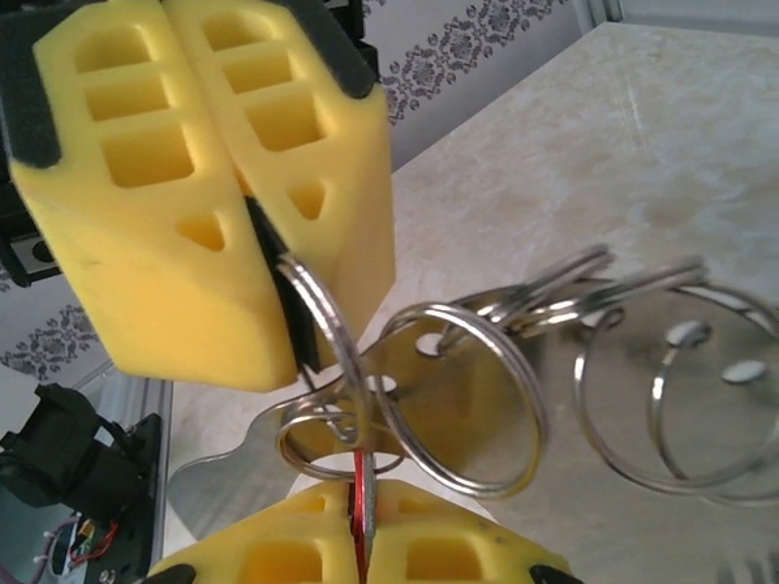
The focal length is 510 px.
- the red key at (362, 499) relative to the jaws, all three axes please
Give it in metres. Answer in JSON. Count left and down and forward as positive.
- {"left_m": 0.001, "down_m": -0.014, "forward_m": -0.011}
